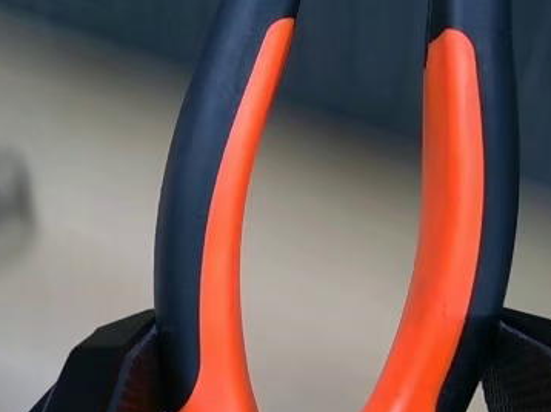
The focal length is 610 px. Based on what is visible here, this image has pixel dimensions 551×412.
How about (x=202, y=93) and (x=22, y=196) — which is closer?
(x=202, y=93)

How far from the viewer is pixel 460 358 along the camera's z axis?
85mm

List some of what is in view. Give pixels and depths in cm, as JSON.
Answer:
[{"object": "pliers", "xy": [440, 225], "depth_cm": 9.2}]

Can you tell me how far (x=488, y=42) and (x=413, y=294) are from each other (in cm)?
3.9

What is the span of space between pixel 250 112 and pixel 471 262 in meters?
0.039

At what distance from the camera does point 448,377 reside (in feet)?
0.276

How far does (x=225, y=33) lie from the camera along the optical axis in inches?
3.76

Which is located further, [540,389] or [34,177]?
[34,177]

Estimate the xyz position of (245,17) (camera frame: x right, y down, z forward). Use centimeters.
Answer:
(-0.5, -2.8, 9.5)

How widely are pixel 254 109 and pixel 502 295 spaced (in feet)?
0.151

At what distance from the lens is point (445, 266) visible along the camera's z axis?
0.088 meters

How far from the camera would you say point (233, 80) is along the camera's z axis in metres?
0.093

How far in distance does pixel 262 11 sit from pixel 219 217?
0.033 m

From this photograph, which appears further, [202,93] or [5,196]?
[5,196]

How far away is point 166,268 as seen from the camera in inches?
3.45

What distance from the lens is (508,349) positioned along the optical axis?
0.087 meters

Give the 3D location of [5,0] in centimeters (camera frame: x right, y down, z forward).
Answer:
(-14.1, -10.7, 32.4)

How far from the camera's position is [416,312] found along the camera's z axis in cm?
8.9
